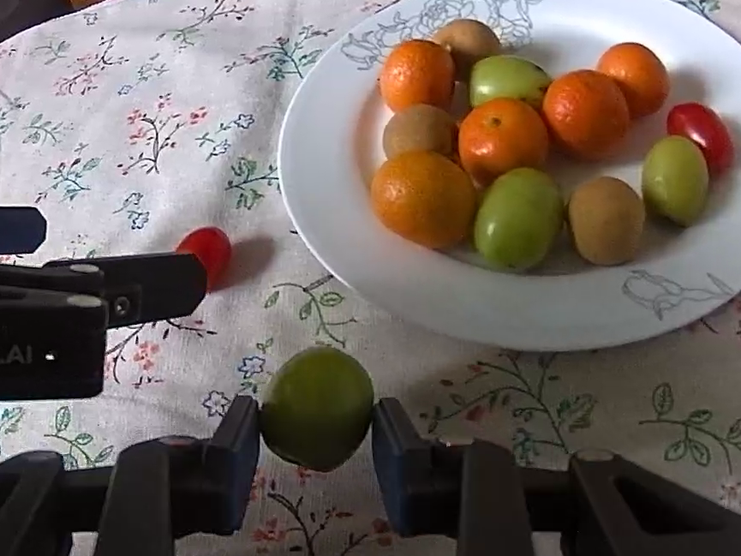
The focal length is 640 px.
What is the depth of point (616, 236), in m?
0.18
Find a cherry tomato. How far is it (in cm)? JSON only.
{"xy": [694, 121], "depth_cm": 19.4}
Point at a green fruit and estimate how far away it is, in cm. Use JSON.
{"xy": [318, 407], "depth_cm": 13.5}
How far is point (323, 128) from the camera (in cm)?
25.7
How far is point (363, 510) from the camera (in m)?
0.17
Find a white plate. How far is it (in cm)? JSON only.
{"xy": [560, 24], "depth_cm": 26.6}
